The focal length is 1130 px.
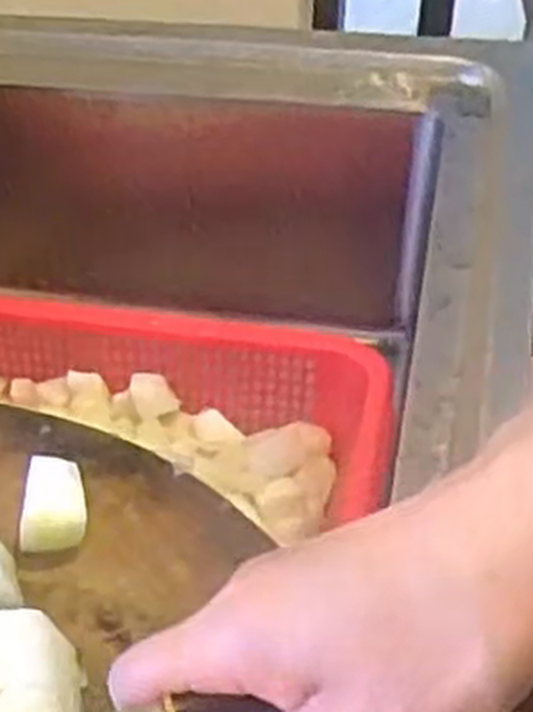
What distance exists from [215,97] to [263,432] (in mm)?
291

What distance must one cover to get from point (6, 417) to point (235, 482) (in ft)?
1.224

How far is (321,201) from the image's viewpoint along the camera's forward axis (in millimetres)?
1124

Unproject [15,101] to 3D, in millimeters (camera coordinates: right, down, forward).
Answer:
(-229, -230, 1031)

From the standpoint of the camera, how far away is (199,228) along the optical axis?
3.811 ft

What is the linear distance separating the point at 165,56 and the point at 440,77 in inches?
9.26

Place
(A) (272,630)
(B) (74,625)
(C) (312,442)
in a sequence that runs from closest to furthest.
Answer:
(A) (272,630), (B) (74,625), (C) (312,442)

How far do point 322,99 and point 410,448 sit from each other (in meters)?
0.403

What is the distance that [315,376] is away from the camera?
94.7cm

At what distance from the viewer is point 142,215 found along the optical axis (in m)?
1.148

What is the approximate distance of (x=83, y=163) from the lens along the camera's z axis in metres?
1.089

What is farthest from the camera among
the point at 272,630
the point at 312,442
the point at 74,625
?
the point at 312,442

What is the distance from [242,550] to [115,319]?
484 mm

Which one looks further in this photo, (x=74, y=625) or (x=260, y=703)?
(x=74, y=625)

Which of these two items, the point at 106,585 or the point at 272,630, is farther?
the point at 106,585

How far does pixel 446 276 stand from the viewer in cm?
78.6

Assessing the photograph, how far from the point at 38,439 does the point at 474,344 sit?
1.057ft

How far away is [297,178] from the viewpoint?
1094mm

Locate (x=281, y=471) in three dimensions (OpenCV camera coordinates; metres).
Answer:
(0.012, 0.094, 0.916)

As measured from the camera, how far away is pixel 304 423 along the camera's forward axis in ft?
3.131

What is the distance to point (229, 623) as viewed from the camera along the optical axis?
27.5cm

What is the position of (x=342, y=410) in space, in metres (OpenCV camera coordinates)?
(0.062, 0.046, 0.946)

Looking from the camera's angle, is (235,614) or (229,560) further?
(229,560)
